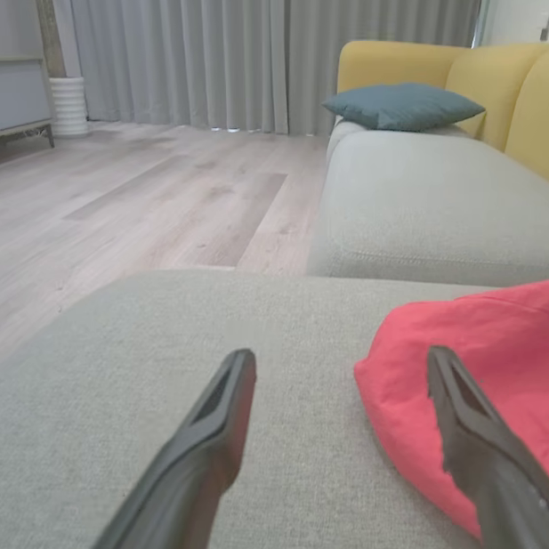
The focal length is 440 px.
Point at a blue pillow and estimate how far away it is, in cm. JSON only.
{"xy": [391, 107], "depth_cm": 157.7}
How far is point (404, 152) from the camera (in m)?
1.16
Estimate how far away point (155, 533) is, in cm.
6.0
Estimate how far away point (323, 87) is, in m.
3.38
